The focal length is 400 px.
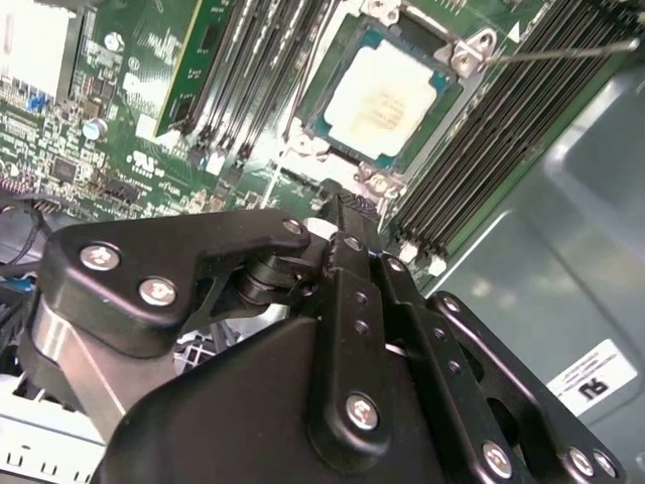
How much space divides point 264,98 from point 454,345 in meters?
0.150

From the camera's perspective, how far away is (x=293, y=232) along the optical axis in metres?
0.112

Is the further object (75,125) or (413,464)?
(75,125)

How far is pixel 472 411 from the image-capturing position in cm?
7.4

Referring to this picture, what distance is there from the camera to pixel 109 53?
0.609ft

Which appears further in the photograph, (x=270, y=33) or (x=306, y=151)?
(x=306, y=151)

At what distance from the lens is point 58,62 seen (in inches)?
7.12

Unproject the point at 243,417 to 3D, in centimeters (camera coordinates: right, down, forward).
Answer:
(-1.1, 2.6, 5.9)

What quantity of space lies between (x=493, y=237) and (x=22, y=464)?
0.988 feet

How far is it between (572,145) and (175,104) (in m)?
0.192

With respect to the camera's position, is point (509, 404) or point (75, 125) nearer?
point (509, 404)

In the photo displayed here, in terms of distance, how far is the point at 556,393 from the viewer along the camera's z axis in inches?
5.91

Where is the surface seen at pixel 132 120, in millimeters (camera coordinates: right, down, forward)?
(-96, -61, 203)

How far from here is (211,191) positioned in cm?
22.4

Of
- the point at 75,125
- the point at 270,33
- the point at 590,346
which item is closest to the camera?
the point at 590,346

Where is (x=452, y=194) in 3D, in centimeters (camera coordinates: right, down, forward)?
(7.3, -2.6, 22.2)

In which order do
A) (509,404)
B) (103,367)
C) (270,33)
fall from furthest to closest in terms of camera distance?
(270,33) → (509,404) → (103,367)

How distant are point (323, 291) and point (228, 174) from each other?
14.1 centimetres

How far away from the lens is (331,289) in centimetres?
9.3

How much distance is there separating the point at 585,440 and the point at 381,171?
0.150 meters

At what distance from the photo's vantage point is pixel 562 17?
0.173 m

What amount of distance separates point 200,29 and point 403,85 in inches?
3.57

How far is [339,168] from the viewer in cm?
21.0
